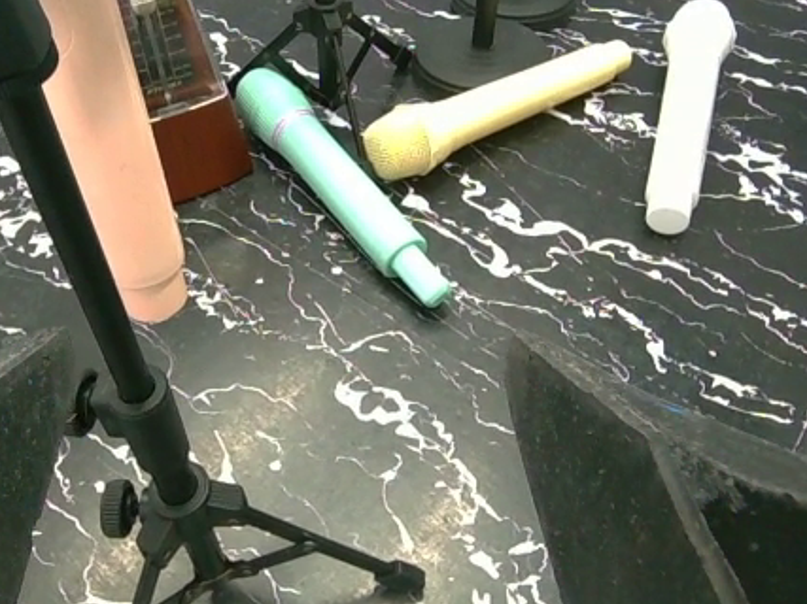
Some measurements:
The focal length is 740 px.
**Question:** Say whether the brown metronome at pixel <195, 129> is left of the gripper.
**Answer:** Yes

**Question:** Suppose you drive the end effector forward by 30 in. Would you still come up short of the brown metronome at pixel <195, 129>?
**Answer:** No

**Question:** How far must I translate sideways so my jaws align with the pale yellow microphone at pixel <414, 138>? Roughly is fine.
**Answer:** Right by 3 in

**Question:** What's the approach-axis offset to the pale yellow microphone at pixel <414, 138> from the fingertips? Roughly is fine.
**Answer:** 11 in

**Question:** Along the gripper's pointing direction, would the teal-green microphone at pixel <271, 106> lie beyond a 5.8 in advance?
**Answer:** Yes

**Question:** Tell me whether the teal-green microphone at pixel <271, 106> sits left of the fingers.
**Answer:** Yes

